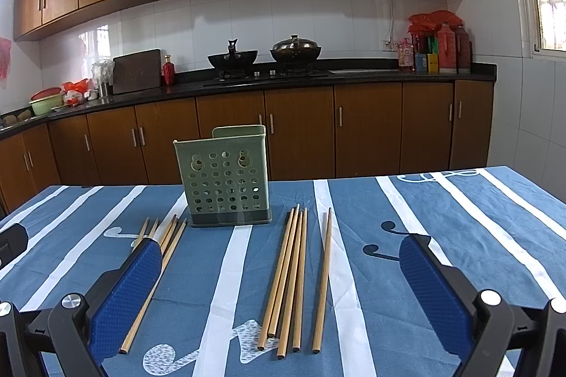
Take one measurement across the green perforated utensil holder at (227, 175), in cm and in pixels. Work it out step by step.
Physical span ≈ 12.9 cm
Edge pixels: (181, 179), (267, 173)
Apparent span = √((267 − 181)² + (179 − 173)²) = 86 px
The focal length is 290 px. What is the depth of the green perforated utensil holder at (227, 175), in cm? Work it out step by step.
Depth = focal length × physical span ÷ apparent span = 290 × 12.9 ÷ 86 = 43.5 cm
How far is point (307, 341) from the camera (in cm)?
22.8
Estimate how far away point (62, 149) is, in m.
1.55
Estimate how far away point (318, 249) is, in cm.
36.8
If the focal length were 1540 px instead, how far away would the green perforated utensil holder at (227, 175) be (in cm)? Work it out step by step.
Depth = focal length × physical span ÷ apparent span = 1540 × 12.9 ÷ 86 = 231.0 cm
